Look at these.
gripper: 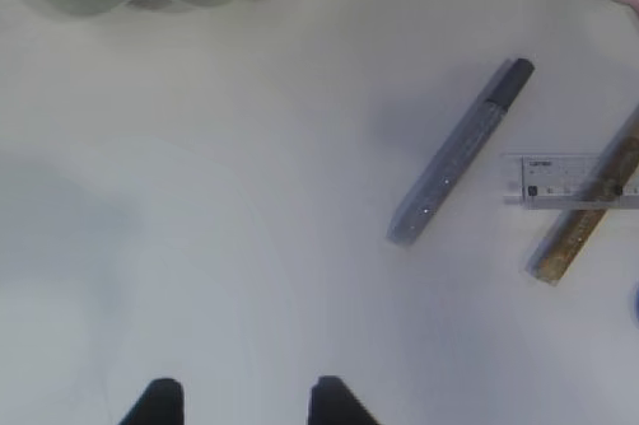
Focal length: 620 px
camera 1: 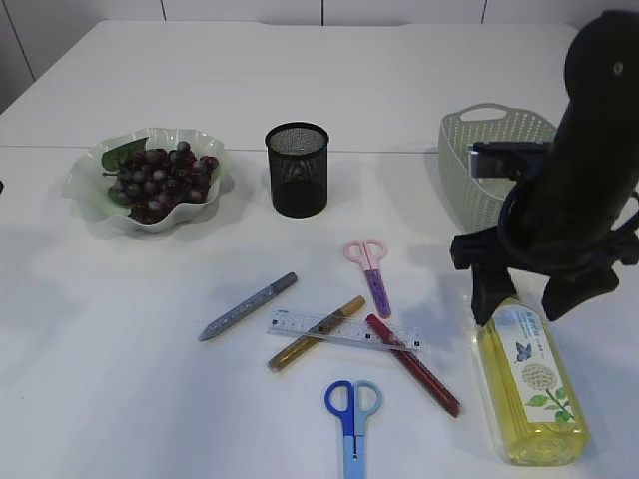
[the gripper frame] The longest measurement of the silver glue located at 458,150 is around 12.9 centimeters.
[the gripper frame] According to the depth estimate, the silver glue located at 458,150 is 35.7 centimeters from the camera.
